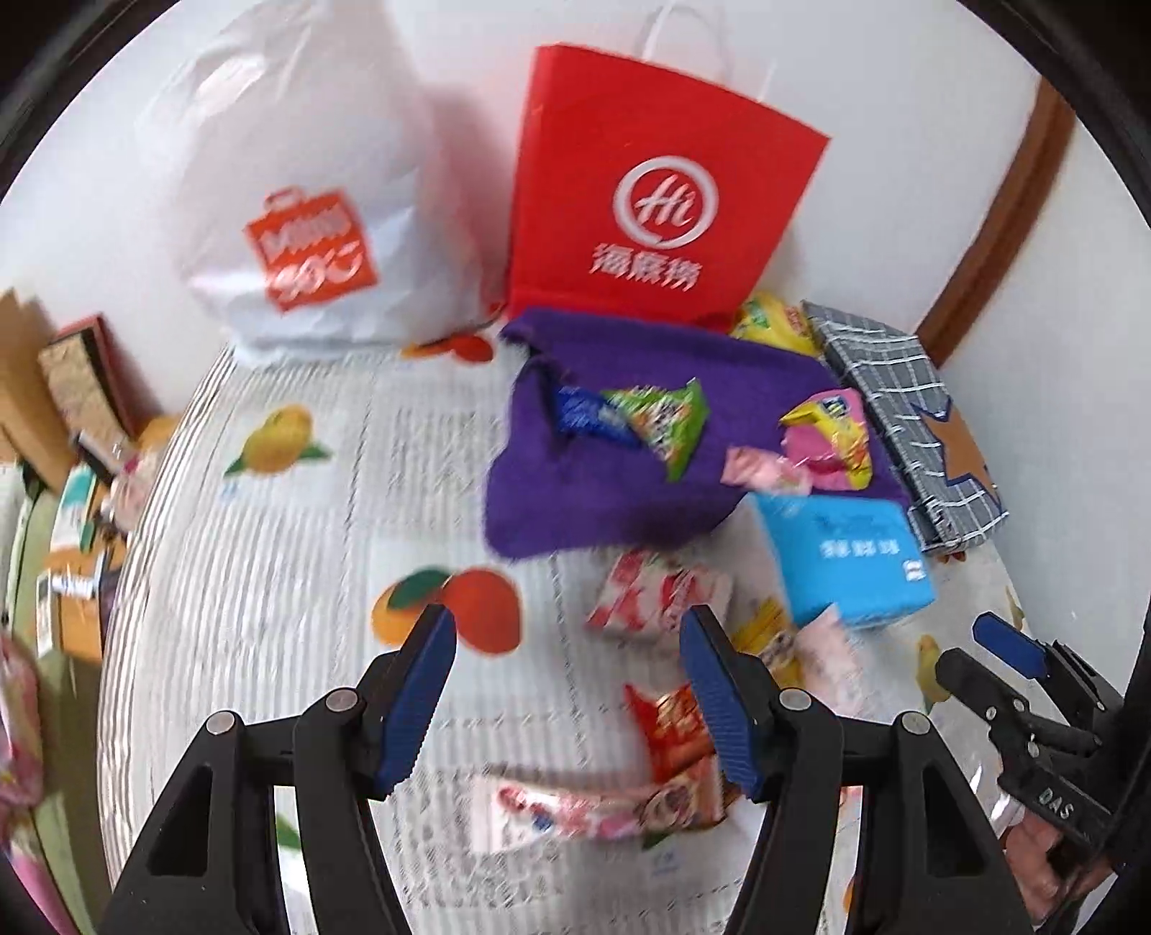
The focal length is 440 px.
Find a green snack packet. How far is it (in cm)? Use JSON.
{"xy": [669, 420], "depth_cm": 29.3}
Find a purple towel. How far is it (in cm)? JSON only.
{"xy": [557, 491], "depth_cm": 24.1}
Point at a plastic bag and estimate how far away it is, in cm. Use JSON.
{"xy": [309, 206], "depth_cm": 20.5}
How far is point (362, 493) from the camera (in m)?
0.257
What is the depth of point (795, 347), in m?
0.430
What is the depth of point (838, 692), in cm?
15.7
